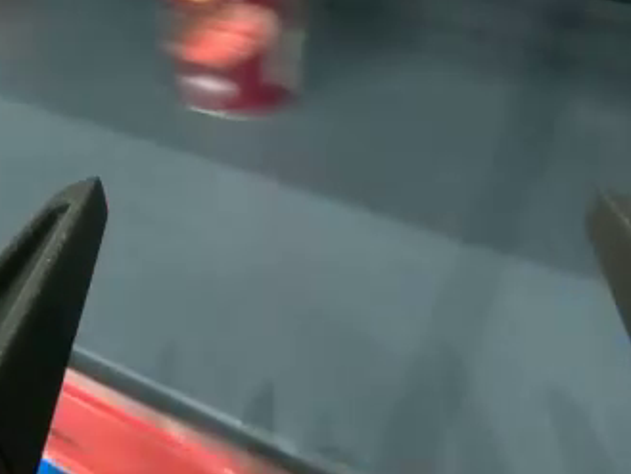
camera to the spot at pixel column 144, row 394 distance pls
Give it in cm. around 25 cm
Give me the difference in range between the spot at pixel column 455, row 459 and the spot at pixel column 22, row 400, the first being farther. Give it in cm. around 14 cm
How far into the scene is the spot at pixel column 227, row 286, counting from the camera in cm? around 28 cm
